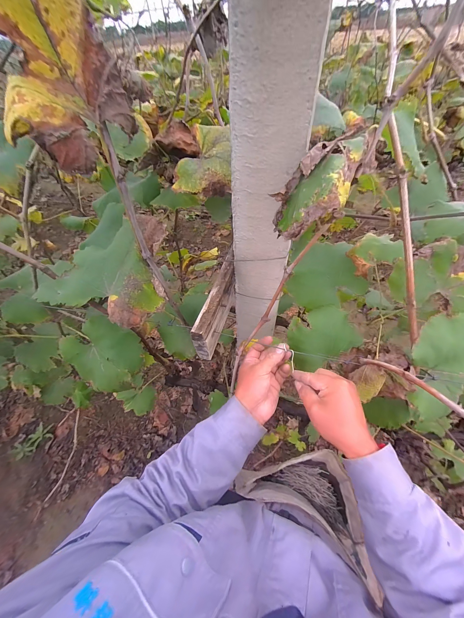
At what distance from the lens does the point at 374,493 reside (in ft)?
0.940

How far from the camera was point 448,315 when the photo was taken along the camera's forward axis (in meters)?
0.363

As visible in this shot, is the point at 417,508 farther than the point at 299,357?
No

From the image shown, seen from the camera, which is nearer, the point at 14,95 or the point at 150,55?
the point at 14,95

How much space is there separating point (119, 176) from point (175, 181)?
29.8cm

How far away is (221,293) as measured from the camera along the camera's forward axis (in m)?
0.427

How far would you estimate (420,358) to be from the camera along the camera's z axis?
1.159 ft

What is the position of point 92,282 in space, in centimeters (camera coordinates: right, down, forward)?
(-22.8, -4.3, 38.1)

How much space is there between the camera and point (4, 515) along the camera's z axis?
3.485ft

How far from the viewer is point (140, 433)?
1.401 meters

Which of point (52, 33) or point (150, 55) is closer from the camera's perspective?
point (52, 33)

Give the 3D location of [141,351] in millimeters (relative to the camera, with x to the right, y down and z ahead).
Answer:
(-201, 95, 516)

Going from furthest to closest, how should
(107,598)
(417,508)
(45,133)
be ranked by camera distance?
(417,508) > (45,133) > (107,598)

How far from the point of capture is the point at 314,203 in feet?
0.778

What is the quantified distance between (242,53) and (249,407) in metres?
0.444

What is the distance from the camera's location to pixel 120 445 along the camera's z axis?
4.435 feet

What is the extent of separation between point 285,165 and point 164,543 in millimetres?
453

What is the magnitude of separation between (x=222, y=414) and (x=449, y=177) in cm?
68.5

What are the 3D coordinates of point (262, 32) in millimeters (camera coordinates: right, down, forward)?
(30, -272, 230)

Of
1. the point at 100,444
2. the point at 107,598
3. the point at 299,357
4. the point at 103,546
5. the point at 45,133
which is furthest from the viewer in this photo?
the point at 100,444

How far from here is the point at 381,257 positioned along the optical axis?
44.0 cm

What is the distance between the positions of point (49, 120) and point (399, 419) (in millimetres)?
628

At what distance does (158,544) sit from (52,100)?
0.431m
